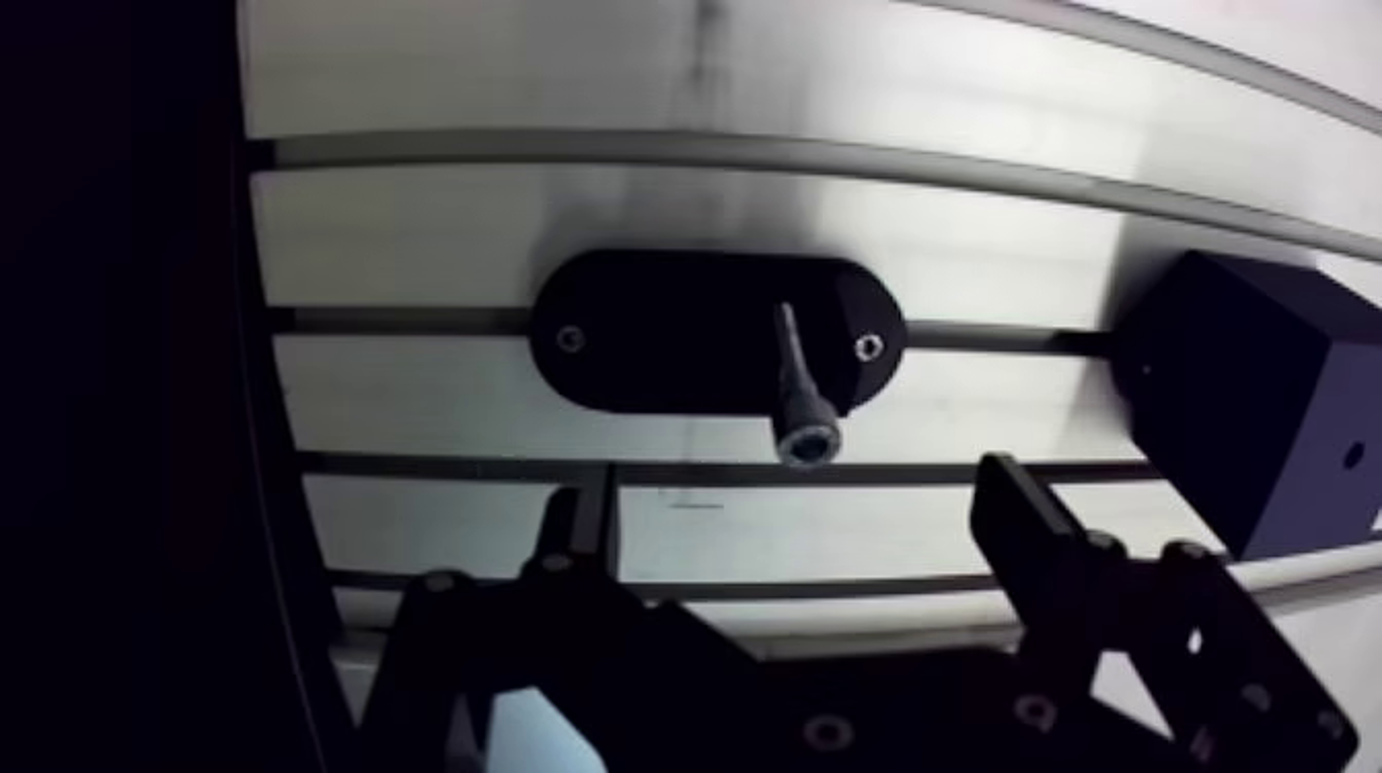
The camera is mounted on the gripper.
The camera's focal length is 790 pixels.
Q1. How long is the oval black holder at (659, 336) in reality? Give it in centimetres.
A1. 10.3cm

